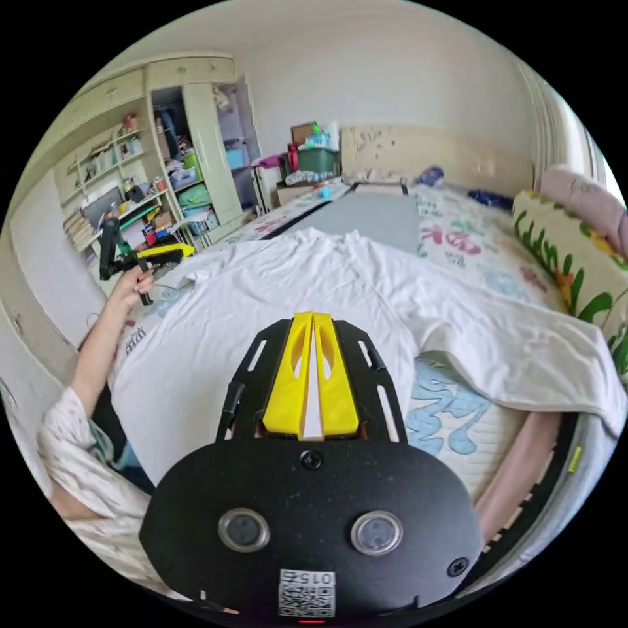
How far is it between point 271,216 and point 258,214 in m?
1.76

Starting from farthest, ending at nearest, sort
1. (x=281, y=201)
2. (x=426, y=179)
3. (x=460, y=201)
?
1. (x=281, y=201)
2. (x=426, y=179)
3. (x=460, y=201)

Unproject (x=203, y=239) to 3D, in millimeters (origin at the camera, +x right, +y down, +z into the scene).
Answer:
(-1621, -1197, 2278)

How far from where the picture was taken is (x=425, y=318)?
0.33 meters

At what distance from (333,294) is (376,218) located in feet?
1.94

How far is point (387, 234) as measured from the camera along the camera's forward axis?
0.60m

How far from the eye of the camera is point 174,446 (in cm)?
21.3

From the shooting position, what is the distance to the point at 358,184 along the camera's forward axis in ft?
4.86

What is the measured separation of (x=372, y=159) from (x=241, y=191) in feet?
7.29

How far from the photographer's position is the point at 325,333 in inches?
4.11

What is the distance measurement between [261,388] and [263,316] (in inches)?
12.48

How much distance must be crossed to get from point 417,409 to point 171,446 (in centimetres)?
40.6

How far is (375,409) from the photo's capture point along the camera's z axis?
0.210ft

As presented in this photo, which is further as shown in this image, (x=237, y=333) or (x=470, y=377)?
(x=237, y=333)

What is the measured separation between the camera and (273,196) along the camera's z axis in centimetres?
221.7

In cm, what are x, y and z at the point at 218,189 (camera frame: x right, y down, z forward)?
(-143.2, -198.0, 213.8)

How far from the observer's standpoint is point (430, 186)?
1.39 m

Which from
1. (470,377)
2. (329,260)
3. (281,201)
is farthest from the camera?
(281,201)

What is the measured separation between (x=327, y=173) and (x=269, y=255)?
197.0 cm

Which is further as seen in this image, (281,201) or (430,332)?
(281,201)

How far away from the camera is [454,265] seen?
440mm

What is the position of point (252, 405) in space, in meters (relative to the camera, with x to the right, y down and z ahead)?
(-0.024, 0.033, 0.066)

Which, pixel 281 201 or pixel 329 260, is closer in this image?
pixel 329 260
